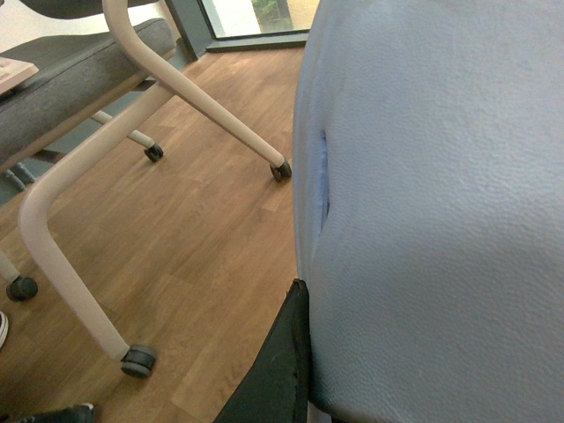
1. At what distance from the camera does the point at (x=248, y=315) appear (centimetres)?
66.9
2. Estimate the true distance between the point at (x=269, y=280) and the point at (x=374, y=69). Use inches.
26.1
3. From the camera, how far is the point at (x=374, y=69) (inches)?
2.7
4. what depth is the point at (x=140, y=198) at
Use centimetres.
107.9
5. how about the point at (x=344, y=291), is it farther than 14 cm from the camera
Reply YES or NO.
NO.
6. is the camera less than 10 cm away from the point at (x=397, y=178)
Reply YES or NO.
YES.
